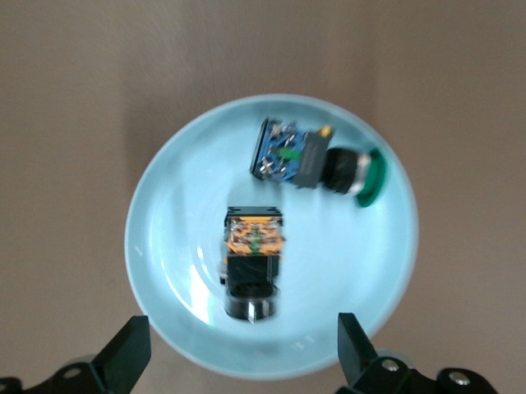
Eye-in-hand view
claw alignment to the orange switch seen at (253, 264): right 0.3 cm / up 2.0 cm
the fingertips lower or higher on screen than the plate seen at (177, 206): lower
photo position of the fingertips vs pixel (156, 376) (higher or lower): higher
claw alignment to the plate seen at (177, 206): left 4.6 cm / up 5.5 cm
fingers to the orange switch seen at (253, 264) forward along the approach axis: 3.2 cm
